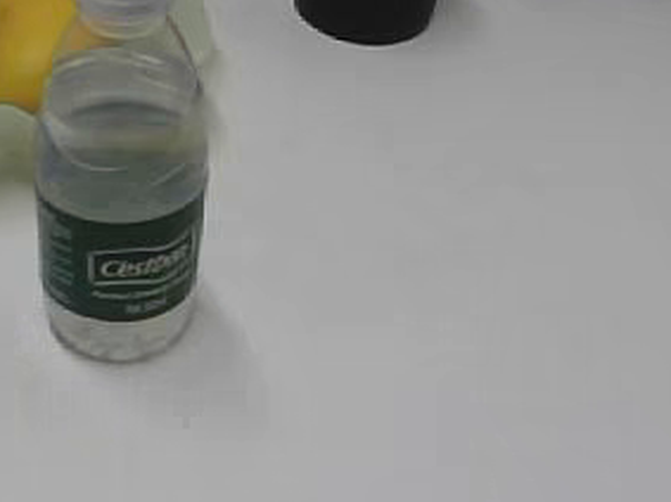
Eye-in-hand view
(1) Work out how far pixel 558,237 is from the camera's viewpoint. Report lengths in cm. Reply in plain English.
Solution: The depth is 54.2 centimeters.
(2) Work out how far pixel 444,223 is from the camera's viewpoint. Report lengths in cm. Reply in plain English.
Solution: The depth is 53.9 centimeters.
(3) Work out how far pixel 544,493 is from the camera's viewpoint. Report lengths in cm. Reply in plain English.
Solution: The depth is 43.6 centimeters.
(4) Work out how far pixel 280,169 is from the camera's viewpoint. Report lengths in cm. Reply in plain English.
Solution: The depth is 55.0 centimeters.
